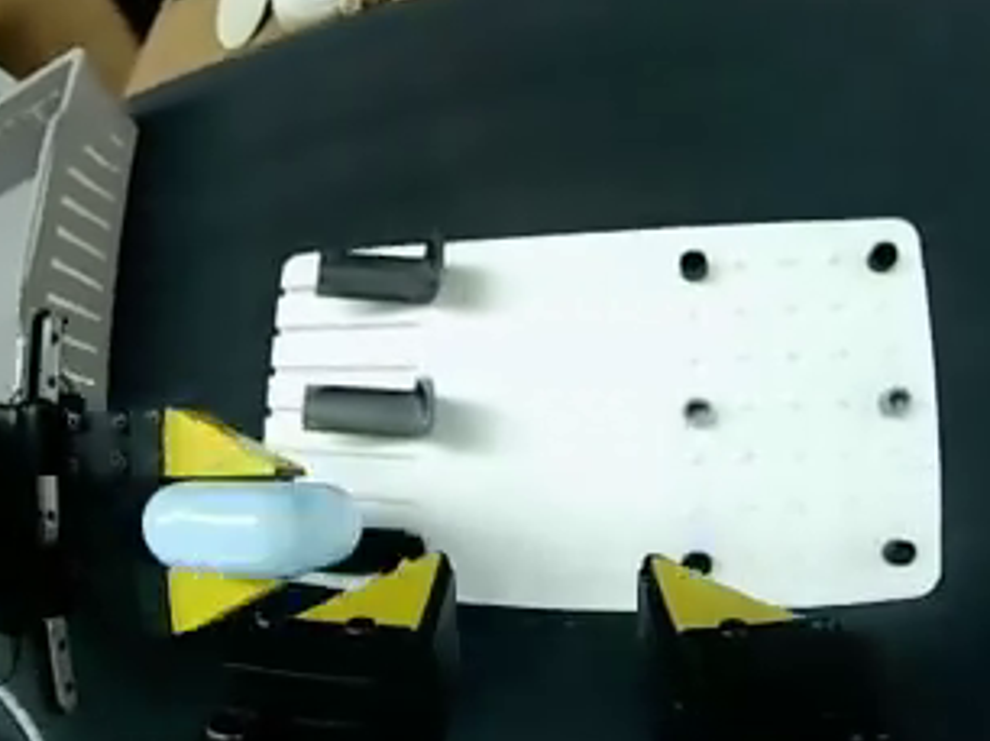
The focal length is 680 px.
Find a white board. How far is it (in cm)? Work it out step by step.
Position in the image: (567, 351)
Edge pixels: (594, 238), (609, 609)
Apparent size = √((609 - 594)² + (609 - 238)²) = 371 px
Actual size ≈ 15.7 cm
Depth = focal length · actual size / apparent size = 680 · 15.7 / 371 = 28.8 cm
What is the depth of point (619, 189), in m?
0.310
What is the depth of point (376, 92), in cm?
36.1
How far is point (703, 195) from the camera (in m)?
0.299
